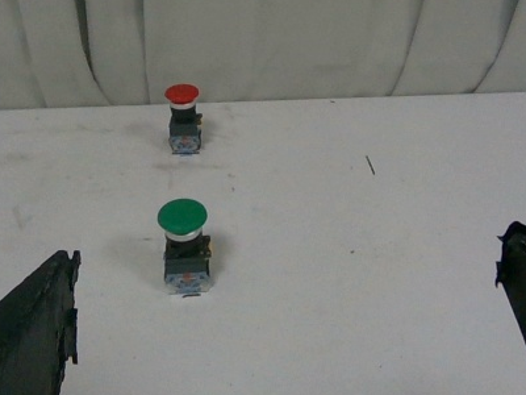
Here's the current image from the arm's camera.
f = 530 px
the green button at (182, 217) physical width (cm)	3.7
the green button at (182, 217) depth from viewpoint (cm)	40.1
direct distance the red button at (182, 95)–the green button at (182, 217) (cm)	21.1
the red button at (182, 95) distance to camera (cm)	58.2
